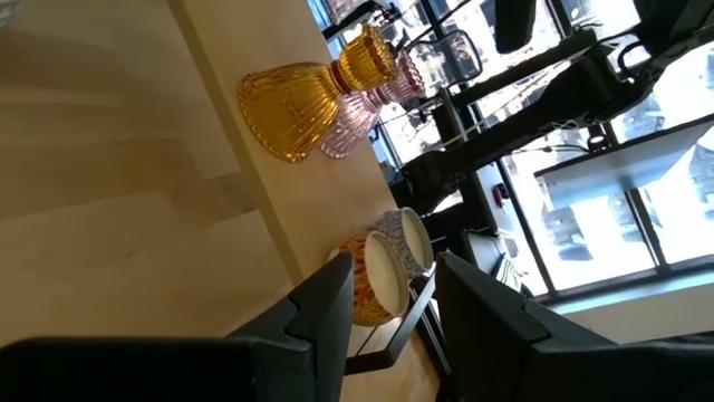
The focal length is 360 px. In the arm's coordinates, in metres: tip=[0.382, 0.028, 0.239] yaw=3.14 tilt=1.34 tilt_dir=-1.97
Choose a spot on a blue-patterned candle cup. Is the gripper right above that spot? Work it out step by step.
Blue-patterned candle cup: pixel (399, 225)
Going straight down, the gripper lands at: (9, 394)
Offset right in the image ≈ 0.124 m
Offset up in the image ≈ 0.129 m
Image right, in the arm's axes = (cos(yaw), sin(yaw)) = (cos(3.14), sin(3.14)) = (-1.000, 0.002)
Image up, in the arm's axes = (-sin(yaw), cos(yaw)) = (-0.002, -1.000)
Move = offset right × image right + offset up × image up = 0.124 × (-1.000, 0.002) + 0.129 × (-0.002, -1.000) = (-0.124, -0.129) m
New position = tip + move = (0.382, 0.028) + (-0.124, -0.129) = (0.258, -0.101) m
Distance to move = √((-0.124)² + (-0.129)²) = 0.179 m
Lined up (within 0.02 m)? 0.179 ≥ 0.02, so no
